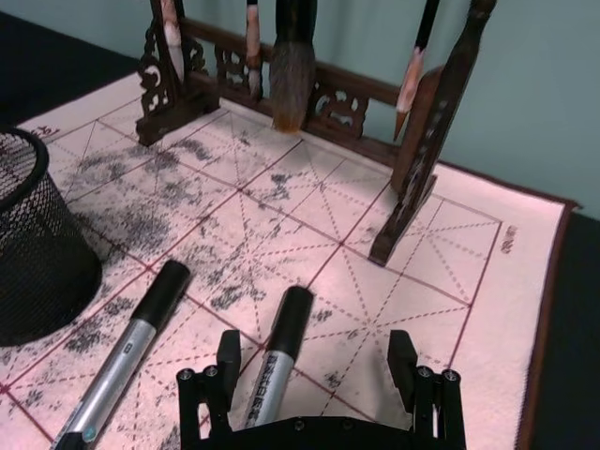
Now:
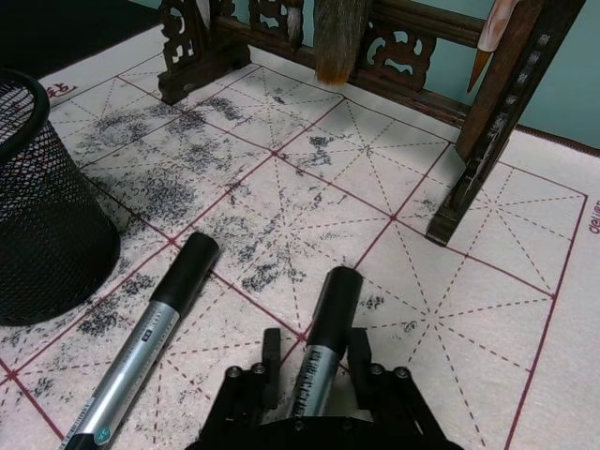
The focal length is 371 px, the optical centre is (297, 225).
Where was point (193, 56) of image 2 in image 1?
[168, 104]
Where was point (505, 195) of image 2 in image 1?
[435, 222]
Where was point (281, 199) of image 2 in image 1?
[245, 229]
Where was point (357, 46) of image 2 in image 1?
[305, 103]
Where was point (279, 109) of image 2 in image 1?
[245, 150]
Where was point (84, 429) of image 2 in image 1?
[74, 428]
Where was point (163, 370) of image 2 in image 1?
[142, 379]
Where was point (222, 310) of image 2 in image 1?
[193, 326]
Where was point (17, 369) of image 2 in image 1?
[9, 384]
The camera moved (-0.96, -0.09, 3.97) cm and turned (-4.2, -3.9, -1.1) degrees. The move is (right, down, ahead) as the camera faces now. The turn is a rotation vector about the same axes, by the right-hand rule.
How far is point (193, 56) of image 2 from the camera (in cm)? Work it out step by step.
In image 1: (168, 104)
Lens distortion: small
Without the rotation = (168, 104) rotated by (4.2, 3.9, 1.1) degrees = (195, 74)
Disparity in y = 74 - 56 = 18 px
Pixels from centre = 74 - 225 = -151 px
Depth = (focal length * move down - pixels from centre * move ahead) / disparity = (371 * (-0.09) - (-151) * 3.97) / 18 = (-33.39 - (-599.47)) / 18 = 566.08 / 18 = 31.4 cm
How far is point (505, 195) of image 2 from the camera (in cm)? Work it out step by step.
In image 1: (435, 222)
Lens distortion: small
Without the rotation = (435, 222) rotated by (4.2, 3.9, 1.1) degrees = (465, 197)
Disparity in x = 465 - 505 = -40 px
Pixels from centre = 465 - 297 = 168 px
Depth = (focal length * move right - pixels from centre * move ahead) / disparity = (371 * (-0.96) - 168 * 3.97) / (-40) = (-356.16 - 666.96) / (-40) = -1023.12 / (-40) = 25.6 cm
